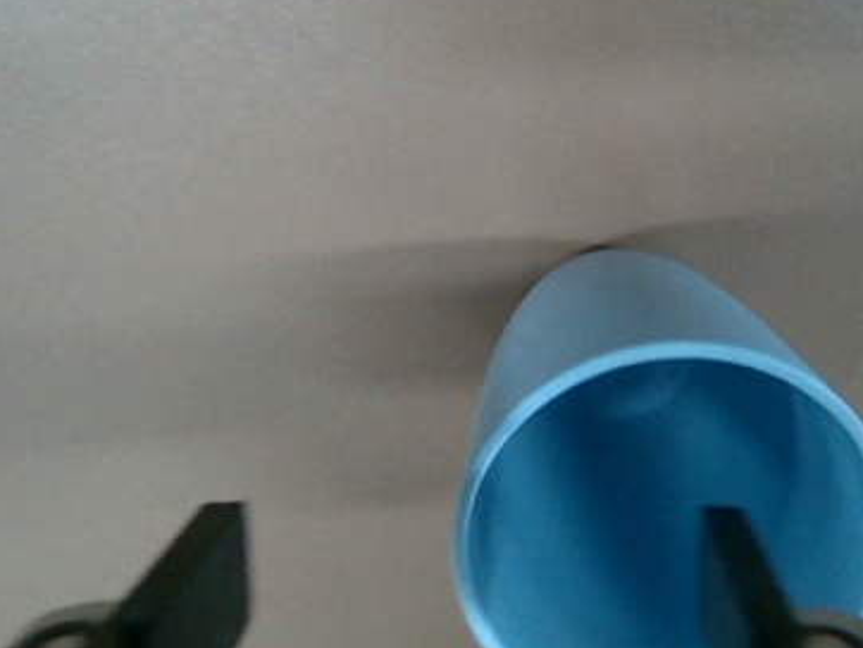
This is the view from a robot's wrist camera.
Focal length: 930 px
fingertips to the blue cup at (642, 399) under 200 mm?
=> yes
